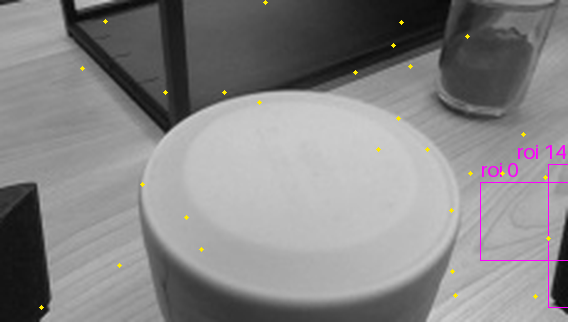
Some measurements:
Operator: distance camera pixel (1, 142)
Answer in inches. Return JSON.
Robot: {"estimate_in": 13.7}
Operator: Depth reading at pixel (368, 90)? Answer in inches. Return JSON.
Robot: {"estimate_in": 16.3}
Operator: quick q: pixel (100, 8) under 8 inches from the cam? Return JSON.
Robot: {"estimate": false}
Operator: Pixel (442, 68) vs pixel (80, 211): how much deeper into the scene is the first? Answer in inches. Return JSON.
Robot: {"estimate_in": 4.1}
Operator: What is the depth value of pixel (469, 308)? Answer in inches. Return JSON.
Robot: {"estimate_in": 10.1}
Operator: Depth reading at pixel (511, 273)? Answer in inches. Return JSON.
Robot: {"estimate_in": 10.8}
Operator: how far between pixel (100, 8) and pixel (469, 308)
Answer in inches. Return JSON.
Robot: {"estimate_in": 15.6}
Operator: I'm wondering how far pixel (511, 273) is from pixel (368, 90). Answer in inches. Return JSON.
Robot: {"estimate_in": 7.2}
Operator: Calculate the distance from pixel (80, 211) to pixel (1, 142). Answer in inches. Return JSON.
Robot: {"estimate_in": 3.9}
